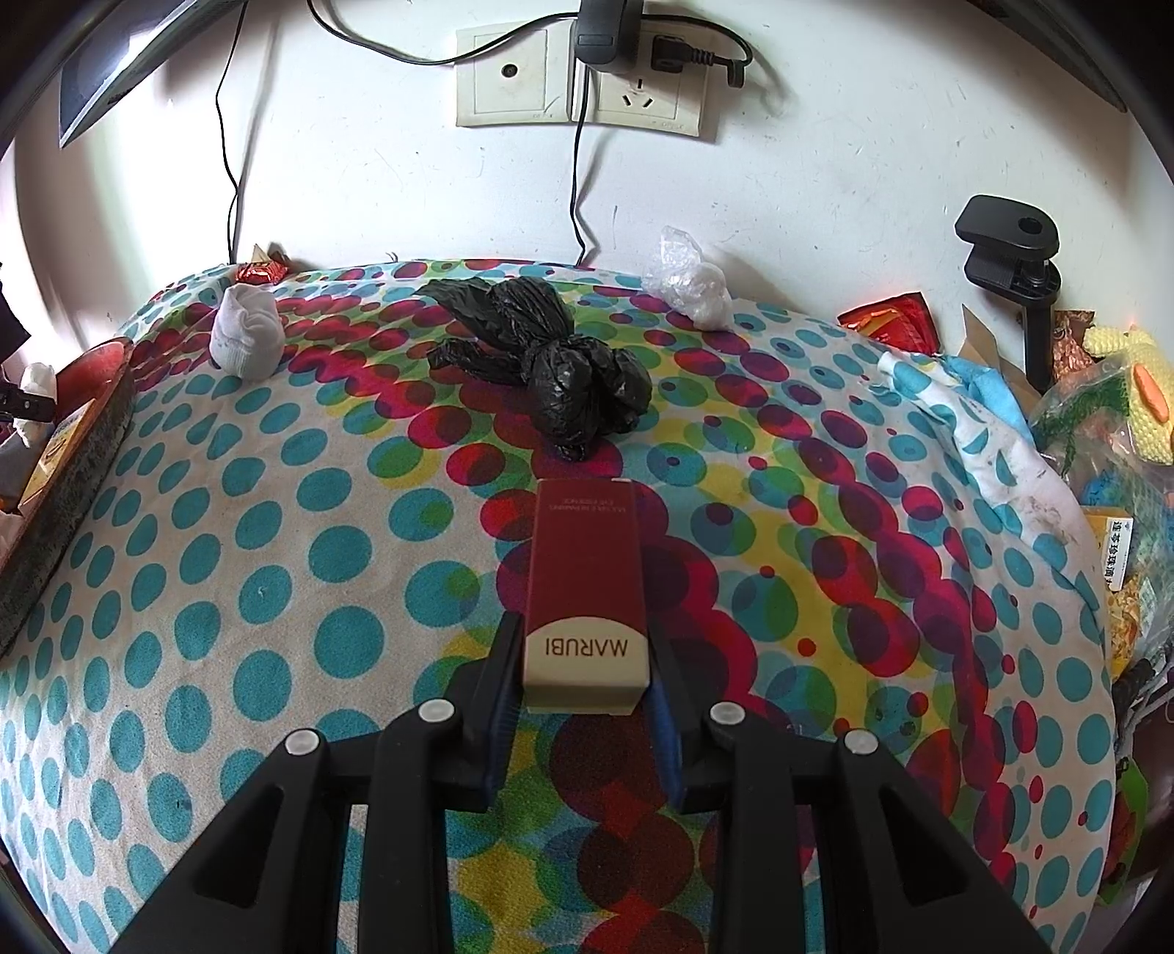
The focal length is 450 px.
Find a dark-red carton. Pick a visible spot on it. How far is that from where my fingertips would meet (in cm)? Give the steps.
Where the fingertips would meet: pixel (581, 631), depth ≈ 12.9 cm
Dark-red carton: pixel (583, 588), depth ≈ 10.9 cm
Ahead = object depth - fingertip depth = 10.9 - 12.9 = -2.0 cm
Right of the fingertips ≈ 0.0 cm
Down from the fingertips ≈ -1.7 cm
Straight-line distance = sqrt(ahead^2 + right^2 + down^2) = sqrt((-2.0)^2 + 0.0^2 + (-1.7)^2) = 2.6 cm
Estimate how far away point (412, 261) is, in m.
0.312
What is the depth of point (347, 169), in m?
0.259
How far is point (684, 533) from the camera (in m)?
0.157
